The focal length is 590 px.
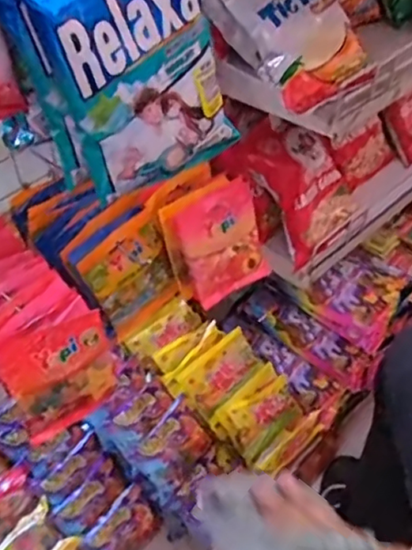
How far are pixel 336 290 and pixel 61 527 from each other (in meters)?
0.511

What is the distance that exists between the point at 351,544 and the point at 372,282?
2.107 ft

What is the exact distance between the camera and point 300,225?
764mm

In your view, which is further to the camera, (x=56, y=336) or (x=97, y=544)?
(x=97, y=544)

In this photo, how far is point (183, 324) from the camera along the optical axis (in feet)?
3.014

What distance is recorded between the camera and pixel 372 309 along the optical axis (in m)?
0.892

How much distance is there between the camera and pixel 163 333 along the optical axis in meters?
0.907

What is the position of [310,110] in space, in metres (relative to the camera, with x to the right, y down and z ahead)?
(0.110, -0.174, 0.612)

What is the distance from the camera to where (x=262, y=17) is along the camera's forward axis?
0.585m

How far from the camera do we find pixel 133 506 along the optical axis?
80.1 cm

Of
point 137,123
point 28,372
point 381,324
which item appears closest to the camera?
point 137,123

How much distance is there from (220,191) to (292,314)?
0.347 meters

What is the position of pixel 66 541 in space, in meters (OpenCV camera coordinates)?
(-0.173, 0.329, 0.750)

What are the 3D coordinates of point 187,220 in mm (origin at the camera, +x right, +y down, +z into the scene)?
(-21, -62, 669)

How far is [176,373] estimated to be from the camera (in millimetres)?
875

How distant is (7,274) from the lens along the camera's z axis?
62.0 cm

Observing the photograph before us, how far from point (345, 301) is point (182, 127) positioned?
1.814 feet

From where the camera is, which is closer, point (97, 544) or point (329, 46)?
point (329, 46)

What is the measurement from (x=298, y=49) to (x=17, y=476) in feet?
2.149

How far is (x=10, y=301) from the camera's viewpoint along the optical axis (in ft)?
1.965

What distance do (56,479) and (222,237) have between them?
1.336 ft

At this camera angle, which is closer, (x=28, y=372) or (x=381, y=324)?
(x=28, y=372)

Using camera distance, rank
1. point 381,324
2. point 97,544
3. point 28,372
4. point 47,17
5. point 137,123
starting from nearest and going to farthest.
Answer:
point 47,17
point 137,123
point 28,372
point 97,544
point 381,324
